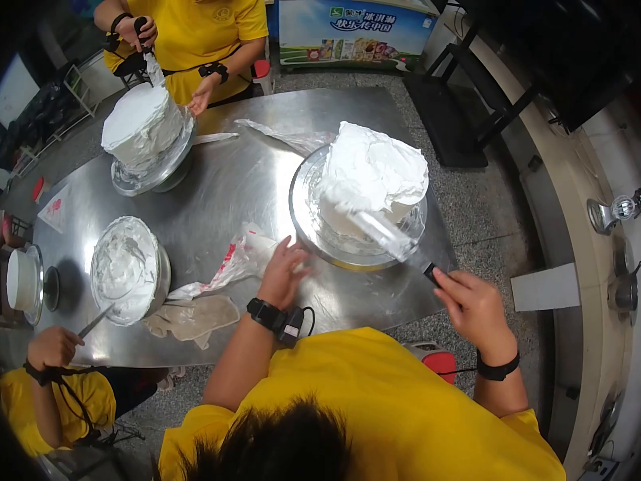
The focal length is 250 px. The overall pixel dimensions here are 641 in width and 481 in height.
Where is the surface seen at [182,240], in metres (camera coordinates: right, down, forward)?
(-0.369, -0.002, 0.581)

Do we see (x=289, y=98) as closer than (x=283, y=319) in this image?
No

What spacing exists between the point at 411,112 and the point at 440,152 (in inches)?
16.26

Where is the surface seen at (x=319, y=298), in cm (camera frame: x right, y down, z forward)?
(-0.3, 13.5, 56.4)

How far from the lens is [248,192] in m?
0.624

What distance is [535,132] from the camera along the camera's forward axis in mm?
900

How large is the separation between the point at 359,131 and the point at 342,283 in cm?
34.3

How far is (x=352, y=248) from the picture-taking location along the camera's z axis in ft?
1.510

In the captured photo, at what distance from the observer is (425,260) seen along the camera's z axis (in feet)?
1.916

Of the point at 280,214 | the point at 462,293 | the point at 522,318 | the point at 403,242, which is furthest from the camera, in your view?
the point at 522,318

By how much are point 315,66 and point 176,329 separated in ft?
6.562

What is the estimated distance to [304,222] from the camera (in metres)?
0.472

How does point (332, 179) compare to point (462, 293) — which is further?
point (332, 179)

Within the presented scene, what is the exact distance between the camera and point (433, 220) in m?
0.622

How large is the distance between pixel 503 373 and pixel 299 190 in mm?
478

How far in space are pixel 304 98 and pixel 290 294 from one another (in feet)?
2.091

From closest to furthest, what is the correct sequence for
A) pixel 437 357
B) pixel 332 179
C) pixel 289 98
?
pixel 332 179
pixel 289 98
pixel 437 357

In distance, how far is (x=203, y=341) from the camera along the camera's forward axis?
51.2 cm

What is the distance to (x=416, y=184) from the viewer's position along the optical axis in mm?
375

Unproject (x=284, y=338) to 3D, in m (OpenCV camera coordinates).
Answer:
(-0.060, 0.157, 0.373)

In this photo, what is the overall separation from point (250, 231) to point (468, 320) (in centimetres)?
44.5

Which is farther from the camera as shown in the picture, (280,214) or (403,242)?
(280,214)

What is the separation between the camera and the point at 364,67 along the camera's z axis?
1.615m
